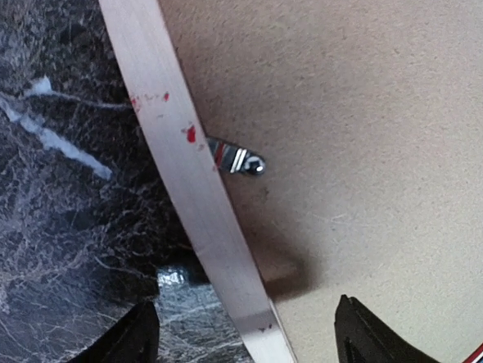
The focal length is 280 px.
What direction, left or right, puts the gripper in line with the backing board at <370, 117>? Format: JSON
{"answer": "right"}
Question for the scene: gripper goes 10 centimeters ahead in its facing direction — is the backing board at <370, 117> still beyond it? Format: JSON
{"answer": false}
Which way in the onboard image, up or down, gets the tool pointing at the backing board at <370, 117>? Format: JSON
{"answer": "up"}
